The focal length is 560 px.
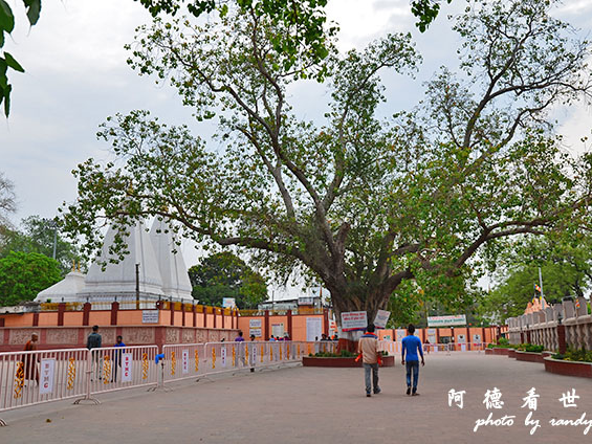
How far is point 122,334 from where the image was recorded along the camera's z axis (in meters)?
33.0

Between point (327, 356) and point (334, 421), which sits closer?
point (334, 421)

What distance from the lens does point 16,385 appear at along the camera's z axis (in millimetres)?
9336

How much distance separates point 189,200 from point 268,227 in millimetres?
3021

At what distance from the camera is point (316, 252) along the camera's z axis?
69.7 ft

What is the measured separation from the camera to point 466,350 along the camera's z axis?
54547 millimetres

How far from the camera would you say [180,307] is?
3492 cm

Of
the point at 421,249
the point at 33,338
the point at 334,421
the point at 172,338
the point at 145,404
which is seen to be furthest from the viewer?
the point at 172,338

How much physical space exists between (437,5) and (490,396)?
23.3 feet

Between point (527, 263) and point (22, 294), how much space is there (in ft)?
162

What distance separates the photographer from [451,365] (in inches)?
930

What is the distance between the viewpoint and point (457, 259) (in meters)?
18.9

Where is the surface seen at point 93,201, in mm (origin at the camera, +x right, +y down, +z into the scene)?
(-7067, -714, 19500)

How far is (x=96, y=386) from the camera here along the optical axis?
11504 mm

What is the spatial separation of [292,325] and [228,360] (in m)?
27.2

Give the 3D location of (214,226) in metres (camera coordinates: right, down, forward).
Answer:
(-2.97, 0.17, 20.27)

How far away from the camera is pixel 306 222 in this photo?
70.1 ft

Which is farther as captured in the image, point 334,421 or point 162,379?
point 162,379

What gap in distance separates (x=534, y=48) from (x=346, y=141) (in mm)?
7440

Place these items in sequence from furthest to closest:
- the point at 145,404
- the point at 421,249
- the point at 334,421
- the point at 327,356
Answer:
1. the point at 327,356
2. the point at 421,249
3. the point at 145,404
4. the point at 334,421

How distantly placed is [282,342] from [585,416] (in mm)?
17722

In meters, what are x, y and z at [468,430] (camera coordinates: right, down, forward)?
(2.23, 2.70, 7.18)

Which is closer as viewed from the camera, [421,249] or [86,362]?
[86,362]
